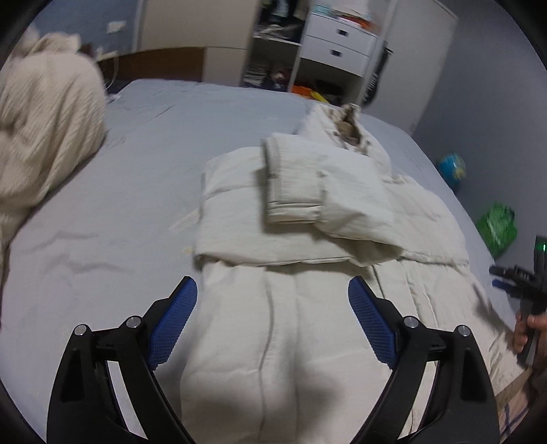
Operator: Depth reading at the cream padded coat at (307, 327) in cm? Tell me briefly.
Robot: Roughly 18.9 cm from the viewpoint.
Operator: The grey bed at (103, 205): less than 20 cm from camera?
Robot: Nope
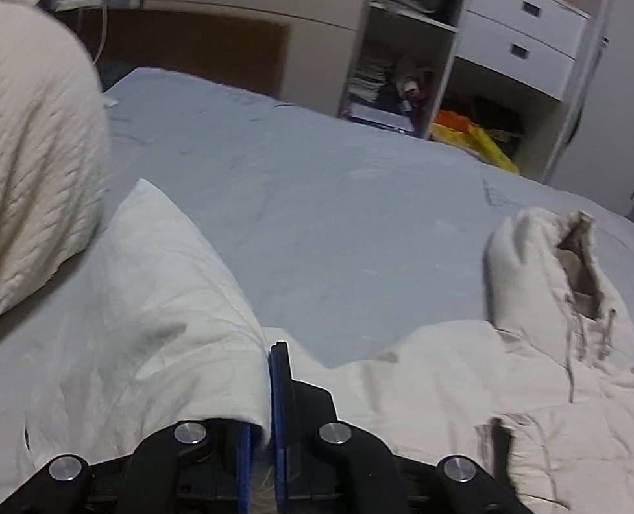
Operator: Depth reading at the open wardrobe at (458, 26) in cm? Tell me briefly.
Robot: Roughly 126.8 cm from the viewpoint.
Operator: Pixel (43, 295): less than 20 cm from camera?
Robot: Nope
